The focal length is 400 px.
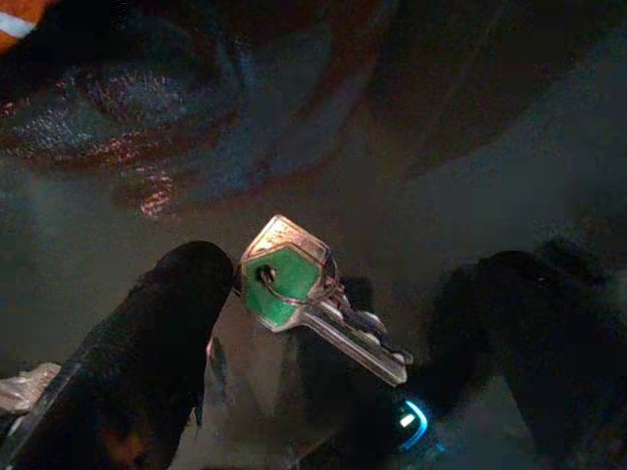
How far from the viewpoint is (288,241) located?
108 millimetres

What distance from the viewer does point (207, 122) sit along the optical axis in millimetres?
134

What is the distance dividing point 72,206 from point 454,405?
0.449 feet

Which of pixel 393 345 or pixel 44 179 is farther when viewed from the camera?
pixel 44 179

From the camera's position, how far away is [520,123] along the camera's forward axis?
0.125 meters

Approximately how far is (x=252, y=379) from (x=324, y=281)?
0.135 ft

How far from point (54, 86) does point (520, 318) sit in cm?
16.0

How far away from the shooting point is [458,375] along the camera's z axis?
0.383ft

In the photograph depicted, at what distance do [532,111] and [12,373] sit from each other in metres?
0.183

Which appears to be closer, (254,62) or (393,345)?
(393,345)

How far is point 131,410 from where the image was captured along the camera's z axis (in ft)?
0.195

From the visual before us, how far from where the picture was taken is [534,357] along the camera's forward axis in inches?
2.85

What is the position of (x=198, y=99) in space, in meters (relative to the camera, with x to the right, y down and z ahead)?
(-0.040, -0.047, 0.135)

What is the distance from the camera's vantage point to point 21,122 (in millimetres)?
136

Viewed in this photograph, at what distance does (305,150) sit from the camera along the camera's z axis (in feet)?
0.424

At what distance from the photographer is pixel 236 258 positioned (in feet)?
0.401

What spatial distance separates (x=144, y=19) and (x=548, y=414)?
0.163 m

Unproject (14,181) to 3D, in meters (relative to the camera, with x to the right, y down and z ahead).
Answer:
(-0.102, -0.019, 0.133)

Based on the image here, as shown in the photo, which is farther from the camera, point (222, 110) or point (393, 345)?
point (222, 110)

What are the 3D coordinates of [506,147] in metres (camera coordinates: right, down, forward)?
(0.060, -0.028, 0.124)

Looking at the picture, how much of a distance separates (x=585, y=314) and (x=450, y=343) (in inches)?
2.17
